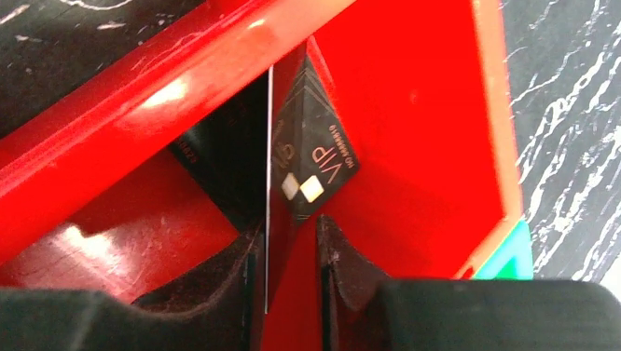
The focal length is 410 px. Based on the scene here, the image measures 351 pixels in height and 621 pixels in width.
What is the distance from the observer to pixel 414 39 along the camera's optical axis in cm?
11.6

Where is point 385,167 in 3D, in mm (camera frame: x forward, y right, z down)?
(172, 32, -4)

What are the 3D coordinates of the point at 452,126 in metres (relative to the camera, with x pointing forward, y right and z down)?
(0.129, 0.046, -0.016)

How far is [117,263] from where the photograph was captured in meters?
0.148

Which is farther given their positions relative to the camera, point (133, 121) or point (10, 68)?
point (10, 68)

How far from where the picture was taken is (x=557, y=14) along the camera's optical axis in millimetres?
262

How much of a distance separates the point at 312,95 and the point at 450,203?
67 mm

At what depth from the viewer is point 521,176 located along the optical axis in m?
0.312

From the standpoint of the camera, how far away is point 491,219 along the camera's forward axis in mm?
146

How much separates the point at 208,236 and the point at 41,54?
0.086m

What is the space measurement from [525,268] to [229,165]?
129 mm

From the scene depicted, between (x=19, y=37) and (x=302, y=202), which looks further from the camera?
(x=302, y=202)

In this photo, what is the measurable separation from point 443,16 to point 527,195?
274 millimetres

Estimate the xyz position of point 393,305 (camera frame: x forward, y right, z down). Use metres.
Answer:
(0.038, 0.008, 0.012)

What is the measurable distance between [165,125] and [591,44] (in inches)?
13.59

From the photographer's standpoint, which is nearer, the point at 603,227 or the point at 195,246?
the point at 195,246

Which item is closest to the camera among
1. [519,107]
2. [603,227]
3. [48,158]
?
[48,158]

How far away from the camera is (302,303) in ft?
0.488

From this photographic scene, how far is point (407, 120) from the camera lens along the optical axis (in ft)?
0.472

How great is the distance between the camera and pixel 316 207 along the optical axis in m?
0.173

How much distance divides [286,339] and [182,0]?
0.398ft

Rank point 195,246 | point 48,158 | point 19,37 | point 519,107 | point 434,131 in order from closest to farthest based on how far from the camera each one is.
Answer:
point 48,158 → point 19,37 → point 434,131 → point 195,246 → point 519,107

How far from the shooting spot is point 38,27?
0.113 metres
